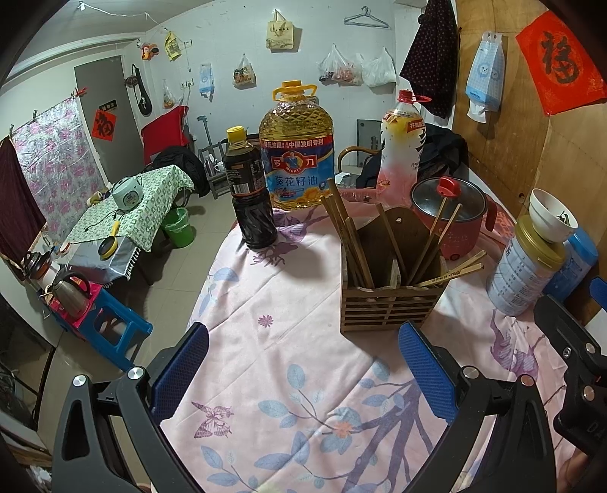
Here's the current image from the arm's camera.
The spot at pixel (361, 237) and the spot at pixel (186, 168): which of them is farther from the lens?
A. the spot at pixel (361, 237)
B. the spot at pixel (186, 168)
B
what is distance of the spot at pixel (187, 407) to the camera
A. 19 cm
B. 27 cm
B
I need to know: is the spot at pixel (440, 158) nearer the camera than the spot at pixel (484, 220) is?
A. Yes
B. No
B
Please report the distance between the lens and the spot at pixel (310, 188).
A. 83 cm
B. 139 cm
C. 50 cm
C
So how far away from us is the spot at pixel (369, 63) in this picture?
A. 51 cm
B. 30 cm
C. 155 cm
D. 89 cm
C
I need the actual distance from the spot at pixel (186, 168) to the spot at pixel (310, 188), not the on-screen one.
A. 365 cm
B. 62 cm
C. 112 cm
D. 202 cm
D
